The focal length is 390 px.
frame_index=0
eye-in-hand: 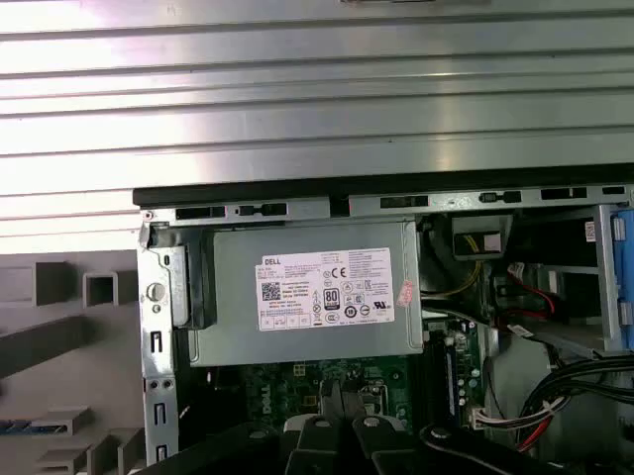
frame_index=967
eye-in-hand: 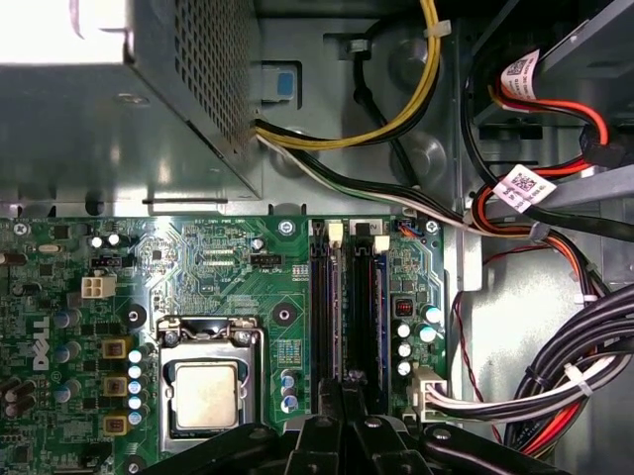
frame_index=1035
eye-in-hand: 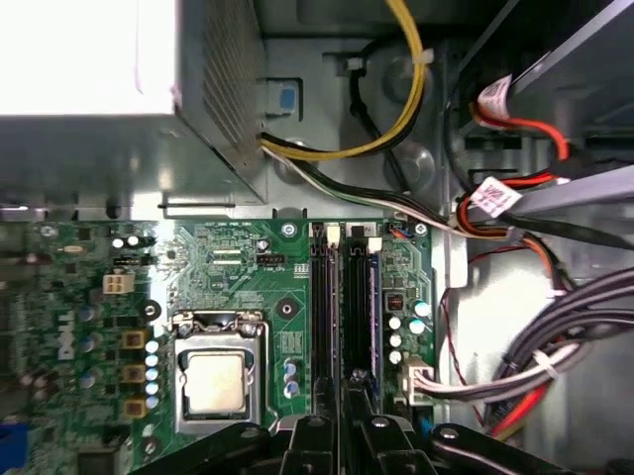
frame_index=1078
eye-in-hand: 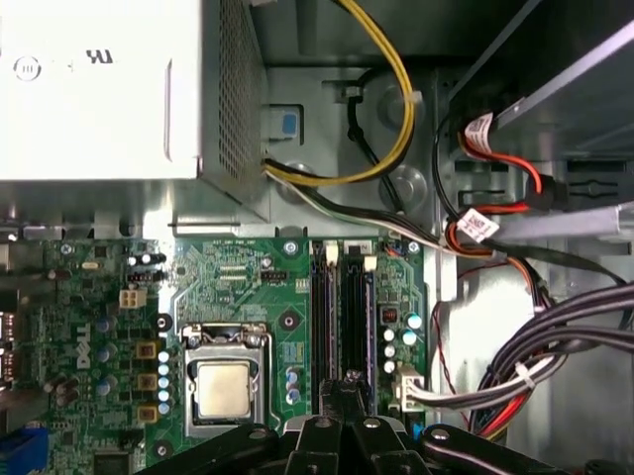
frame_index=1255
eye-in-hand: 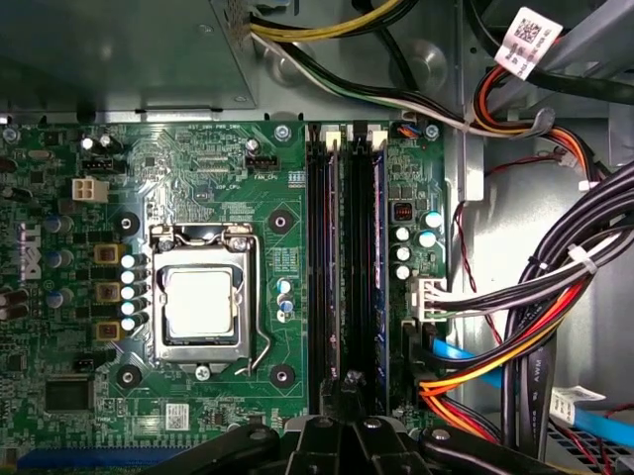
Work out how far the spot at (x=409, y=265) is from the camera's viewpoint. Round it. around 7 in
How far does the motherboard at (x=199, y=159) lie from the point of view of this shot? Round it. around 8 in
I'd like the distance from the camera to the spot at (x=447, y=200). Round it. around 8 in
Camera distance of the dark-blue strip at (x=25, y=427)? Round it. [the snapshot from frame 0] around 14 in
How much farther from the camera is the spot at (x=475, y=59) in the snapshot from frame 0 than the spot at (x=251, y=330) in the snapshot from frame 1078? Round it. 6 in
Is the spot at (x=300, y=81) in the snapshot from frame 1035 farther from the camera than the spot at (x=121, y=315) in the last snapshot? yes
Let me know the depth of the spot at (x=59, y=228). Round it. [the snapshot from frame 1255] around 7 in
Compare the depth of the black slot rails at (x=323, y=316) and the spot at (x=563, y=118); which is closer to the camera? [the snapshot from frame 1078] the spot at (x=563, y=118)
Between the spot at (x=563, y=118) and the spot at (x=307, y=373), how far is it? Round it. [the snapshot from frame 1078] around 7 in
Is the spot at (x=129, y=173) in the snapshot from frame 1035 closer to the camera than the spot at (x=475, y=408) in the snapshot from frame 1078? yes
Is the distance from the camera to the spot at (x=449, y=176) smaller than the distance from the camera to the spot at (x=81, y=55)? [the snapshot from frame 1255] no
